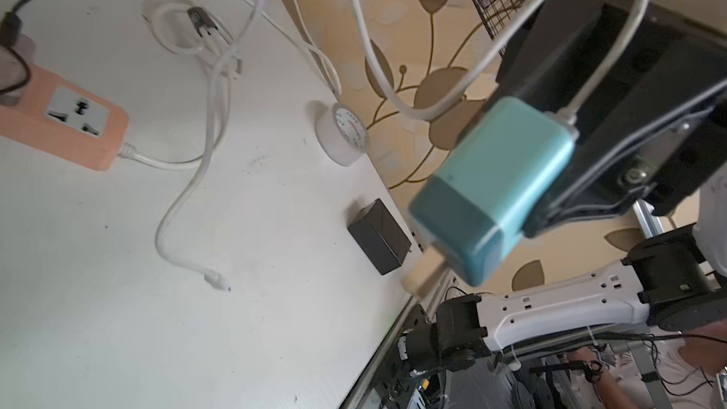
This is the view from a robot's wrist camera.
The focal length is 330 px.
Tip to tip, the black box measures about 109 millimeters.
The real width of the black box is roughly 77 millimeters.
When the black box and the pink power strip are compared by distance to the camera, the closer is the pink power strip.
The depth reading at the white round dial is 558 millimeters.
